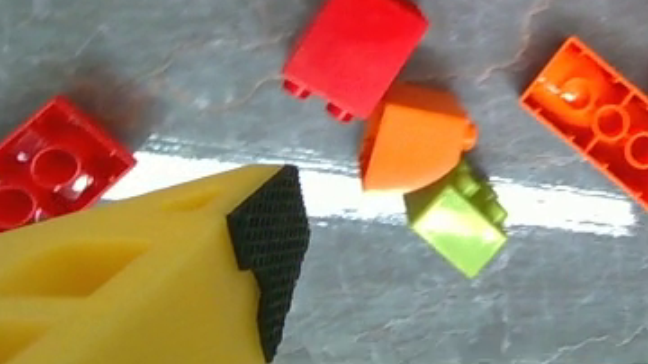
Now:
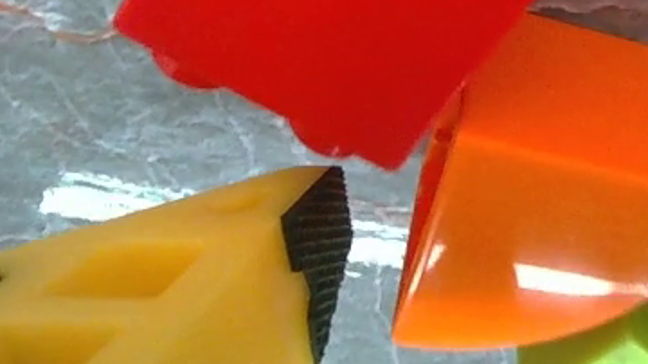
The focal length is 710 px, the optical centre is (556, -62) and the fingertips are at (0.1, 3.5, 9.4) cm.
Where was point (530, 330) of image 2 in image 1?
[411, 183]
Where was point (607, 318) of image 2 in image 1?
[438, 177]
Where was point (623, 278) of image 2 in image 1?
[442, 160]
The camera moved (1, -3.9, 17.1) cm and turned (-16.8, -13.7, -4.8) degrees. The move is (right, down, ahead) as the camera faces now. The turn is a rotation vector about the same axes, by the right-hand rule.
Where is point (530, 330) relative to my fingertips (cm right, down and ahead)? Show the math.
Match in image 1: (411, 183)
Lens distortion: small
Corrected for the turn = (411, 183) rotated by (16.8, 13.7, 4.8) degrees = (577, -43)
Disparity in y = -43 - 330 = -373 px
Pixels from centre = -43 - (-62) = 19 px
Depth = (focal length * move down - pixels from centre * move ahead) / disparity = (710 * (-3.9) - 19 * 17.1) / (-373) = (-2769 - 324.9) / (-373) = -3093.9 / (-373) = 8.3 cm
Right of the camera = (x - centre x) * depth / focal length = (530 - 556) * 8.3 / 710 = -0.3 cm
Down from the camera = (y - centre y) * depth / focal length = (330 - (-62)) * 8.3 / 710 = 4.6 cm
From the fingertips = (right, down, depth) - fingertips = (-0.3, 4.6, 8.3) - (0.1, 3.5, 9.4) = (-0.4, 1.1, -1.1) cm
Between the fingers? yes
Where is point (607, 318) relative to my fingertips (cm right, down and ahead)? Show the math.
Match in image 1: (438, 177)
Lens distortion: small
Corrected for the turn = (438, 177) rotated by (16.8, 13.7, 4.8) degrees = (602, -45)
Disparity in y = -45 - 318 = -363 px
Pixels from centre = -45 - (-62) = 17 px
Depth = (focal length * move down - pixels from centre * move ahead) / disparity = (710 * (-3.9) - 17 * 17.1) / (-363) = (-2769 - 290.7) / (-363) = -3059.7 / (-363) = 8.4 cm
Right of the camera = (x - centre x) * depth / focal length = (607 - 556) * 8.4 / 710 = 0.6 cm
Down from the camera = (y - centre y) * depth / focal length = (318 - (-62)) * 8.4 / 710 = 4.5 cm
From the fingertips = (right, down, depth) - fingertips = (0.6, 4.5, 8.4) - (0.1, 3.5, 9.4) = (0.5, 1.0, -1.0) cm
Between the fingers? yes
